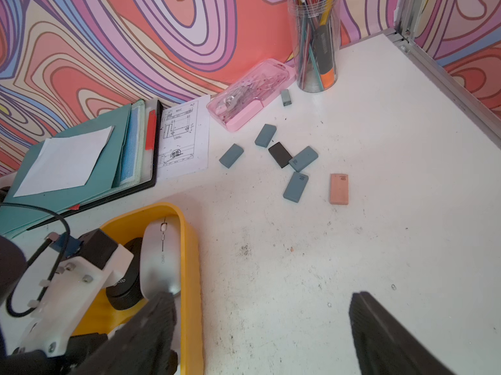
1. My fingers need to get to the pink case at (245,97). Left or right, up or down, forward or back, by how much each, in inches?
left: 2 inches / up: 1 inch / forward: 18 inches
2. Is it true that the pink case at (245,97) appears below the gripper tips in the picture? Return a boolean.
false
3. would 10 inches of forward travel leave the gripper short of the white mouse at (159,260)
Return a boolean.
false
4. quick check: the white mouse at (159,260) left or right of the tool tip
left
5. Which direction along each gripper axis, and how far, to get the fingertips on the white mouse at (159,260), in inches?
left: 6 inches / down: 5 inches / forward: 6 inches
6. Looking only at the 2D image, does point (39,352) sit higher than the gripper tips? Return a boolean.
false
